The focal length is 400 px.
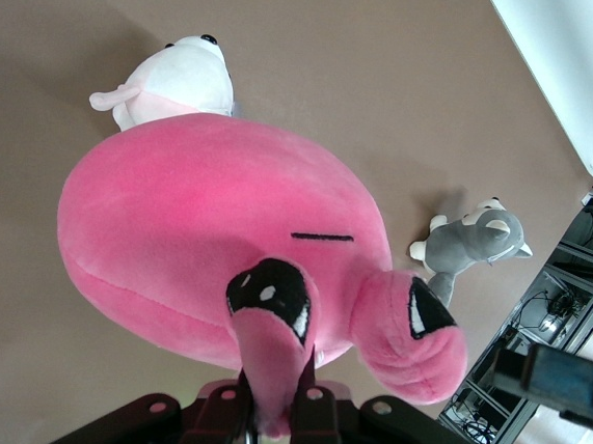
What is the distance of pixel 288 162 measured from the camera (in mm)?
182

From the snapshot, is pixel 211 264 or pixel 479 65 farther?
pixel 479 65

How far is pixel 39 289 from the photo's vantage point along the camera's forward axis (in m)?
0.526

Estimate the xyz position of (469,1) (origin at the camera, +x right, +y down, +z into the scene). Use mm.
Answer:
(296, -377, 679)

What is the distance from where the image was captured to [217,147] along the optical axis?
0.177 metres

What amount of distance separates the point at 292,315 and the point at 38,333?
1.817ft

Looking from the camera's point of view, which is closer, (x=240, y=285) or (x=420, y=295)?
(x=240, y=285)

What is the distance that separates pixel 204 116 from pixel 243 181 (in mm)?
43

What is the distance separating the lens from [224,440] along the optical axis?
9.3 cm

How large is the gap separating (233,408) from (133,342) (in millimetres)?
564

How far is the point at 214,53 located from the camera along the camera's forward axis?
1.295 ft

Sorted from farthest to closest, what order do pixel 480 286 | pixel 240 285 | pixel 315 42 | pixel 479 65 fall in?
pixel 480 286, pixel 479 65, pixel 315 42, pixel 240 285

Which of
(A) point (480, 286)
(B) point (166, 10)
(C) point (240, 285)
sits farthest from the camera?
(A) point (480, 286)

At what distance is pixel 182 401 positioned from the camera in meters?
0.691

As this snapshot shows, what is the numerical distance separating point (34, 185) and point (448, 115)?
66.9 centimetres

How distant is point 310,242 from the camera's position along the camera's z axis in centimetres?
17.2

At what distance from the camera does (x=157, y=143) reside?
175 millimetres

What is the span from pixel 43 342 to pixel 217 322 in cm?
51.6

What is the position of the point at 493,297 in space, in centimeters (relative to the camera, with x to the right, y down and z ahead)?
(50.4, 19.2, 100.7)

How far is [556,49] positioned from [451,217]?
399 millimetres

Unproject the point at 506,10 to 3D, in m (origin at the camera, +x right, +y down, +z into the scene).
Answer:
(0.378, -0.380, 0.715)

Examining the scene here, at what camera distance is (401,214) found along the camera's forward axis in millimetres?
780

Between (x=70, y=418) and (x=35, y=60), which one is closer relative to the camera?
(x=35, y=60)
